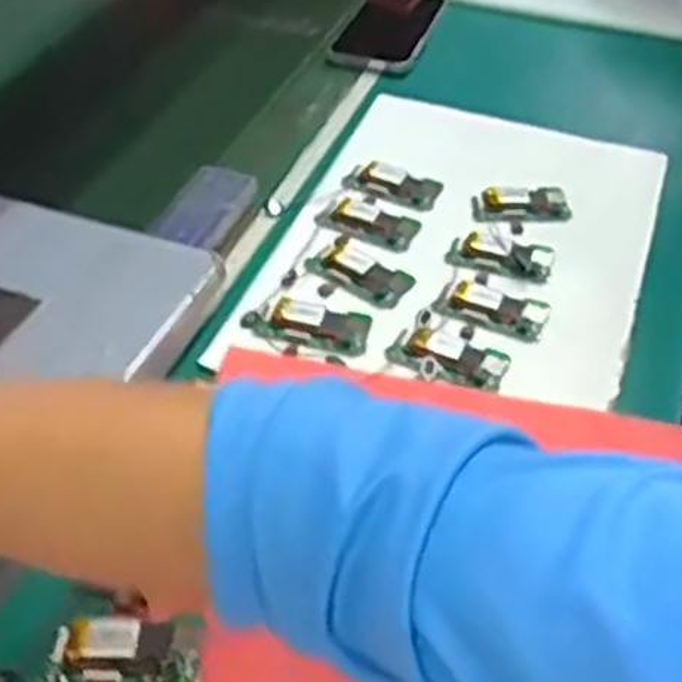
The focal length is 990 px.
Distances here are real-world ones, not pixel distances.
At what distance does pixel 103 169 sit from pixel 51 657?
0.468 m

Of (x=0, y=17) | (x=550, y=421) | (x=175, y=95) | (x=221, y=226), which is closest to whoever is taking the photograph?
(x=550, y=421)

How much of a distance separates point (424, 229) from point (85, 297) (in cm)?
25.0

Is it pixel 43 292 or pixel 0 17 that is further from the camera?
pixel 0 17

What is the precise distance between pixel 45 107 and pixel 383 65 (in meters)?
0.321

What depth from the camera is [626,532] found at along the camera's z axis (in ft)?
0.962

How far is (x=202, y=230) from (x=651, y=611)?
18.21 inches

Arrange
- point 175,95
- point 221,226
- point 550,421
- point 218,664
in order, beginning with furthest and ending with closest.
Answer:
point 175,95
point 221,226
point 550,421
point 218,664

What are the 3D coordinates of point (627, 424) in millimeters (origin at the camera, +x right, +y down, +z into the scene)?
(165, 48, 571)

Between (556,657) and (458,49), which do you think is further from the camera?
(458,49)

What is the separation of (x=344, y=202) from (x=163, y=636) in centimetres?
36.0

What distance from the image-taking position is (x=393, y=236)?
703 mm

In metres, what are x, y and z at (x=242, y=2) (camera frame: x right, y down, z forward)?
(-0.105, -0.360, 1.028)

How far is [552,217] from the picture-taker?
0.721 metres

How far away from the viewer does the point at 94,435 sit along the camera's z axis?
37.8 cm

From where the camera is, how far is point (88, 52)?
3.133ft

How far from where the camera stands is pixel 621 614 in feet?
0.906

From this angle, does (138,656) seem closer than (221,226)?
Yes

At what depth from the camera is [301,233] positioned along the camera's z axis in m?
0.704

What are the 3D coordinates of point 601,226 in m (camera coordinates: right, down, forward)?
(0.190, -0.084, 0.715)

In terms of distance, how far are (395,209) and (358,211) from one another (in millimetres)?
28

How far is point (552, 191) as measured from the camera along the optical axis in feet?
2.422

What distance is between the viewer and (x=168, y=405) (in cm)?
37.8
